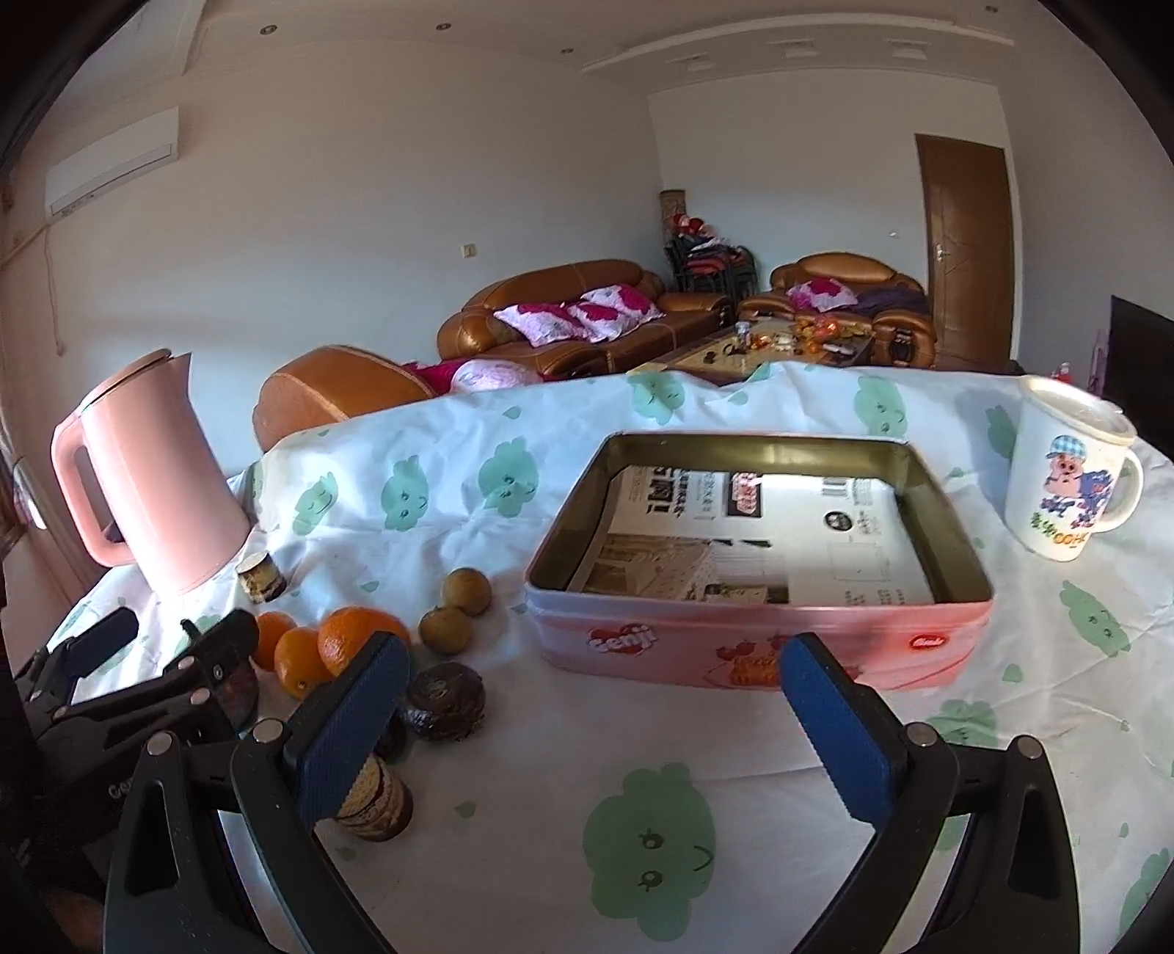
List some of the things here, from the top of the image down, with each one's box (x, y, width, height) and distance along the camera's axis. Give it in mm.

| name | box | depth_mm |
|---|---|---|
| brown leather sofa | [738, 252, 198, 116] | 2413 |
| brown leather sofa | [437, 260, 295, 118] | 2370 |
| pink floral pillow | [786, 277, 72, 36] | 2826 |
| pink floral pillow | [581, 284, 83, 40] | 2869 |
| pink floral pillow | [567, 300, 76, 41] | 2557 |
| pink floral pillow | [494, 304, 98, 43] | 2304 |
| brown leather sofa | [252, 345, 185, 107] | 1092 |
| pink floral pillow | [451, 359, 92, 34] | 1362 |
| pink metal tin box | [525, 433, 468, 257] | 162 |
| newspaper | [569, 466, 366, 140] | 265 |
| small brown round fruit | [442, 567, 50, 49] | 227 |
| orange fruit | [318, 606, 93, 70] | 178 |
| small brown round fruit | [418, 606, 54, 49] | 204 |
| orange fruit | [274, 627, 58, 72] | 177 |

